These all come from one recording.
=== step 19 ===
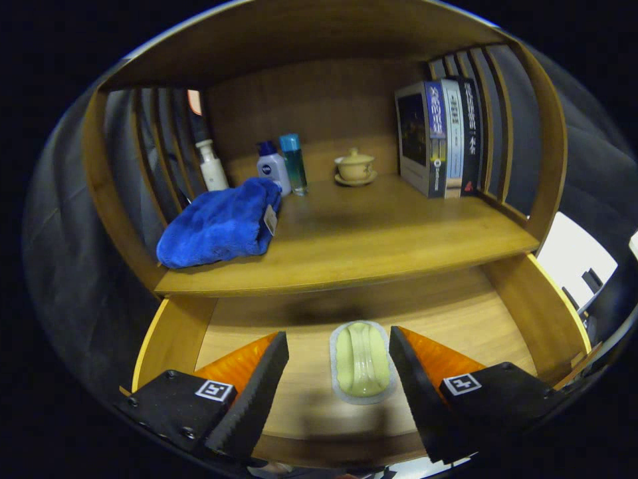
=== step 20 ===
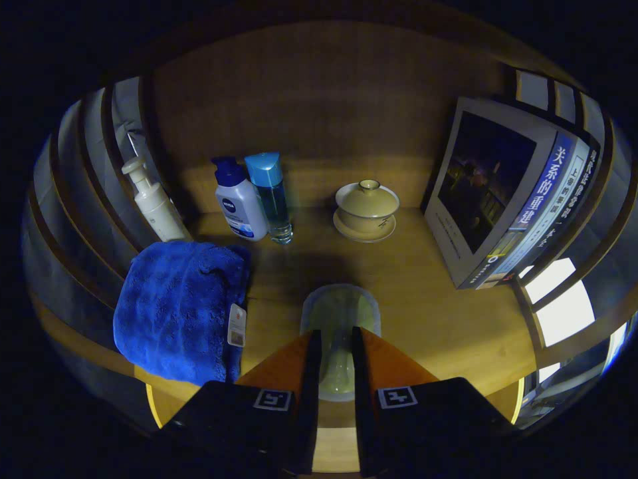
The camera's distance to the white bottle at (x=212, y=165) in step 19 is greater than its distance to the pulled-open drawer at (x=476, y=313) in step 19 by fourteen centimetres.
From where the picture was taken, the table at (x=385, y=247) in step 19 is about twenty-five centimetres away.
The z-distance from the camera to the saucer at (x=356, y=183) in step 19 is forty-three centimetres.
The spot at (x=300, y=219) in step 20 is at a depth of thirty-five centimetres.
